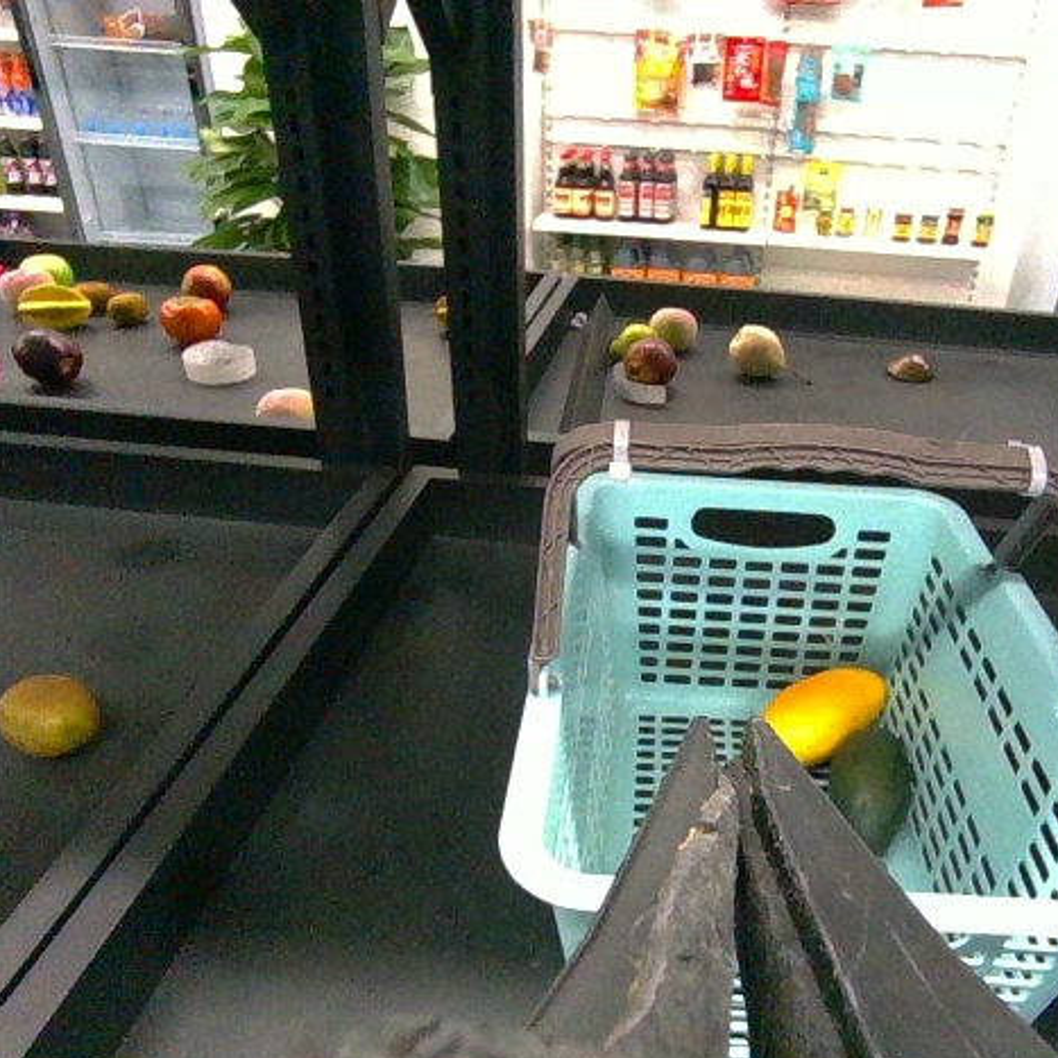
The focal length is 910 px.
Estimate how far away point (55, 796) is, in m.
0.622
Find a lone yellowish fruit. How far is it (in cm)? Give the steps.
Pixel: (46, 717)
Opposite edges: (47, 673), (47, 757)
Span in pixels = 757 − 673 = 84 px
Physical span ≈ 6.2 cm
Distance from the camera = focal length × physical span / span in pixels = 910 × 6.2 / 84 = 67.2 cm
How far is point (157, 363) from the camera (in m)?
1.387
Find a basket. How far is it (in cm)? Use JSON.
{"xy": [832, 658], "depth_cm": 71.4}
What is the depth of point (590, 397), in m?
1.296
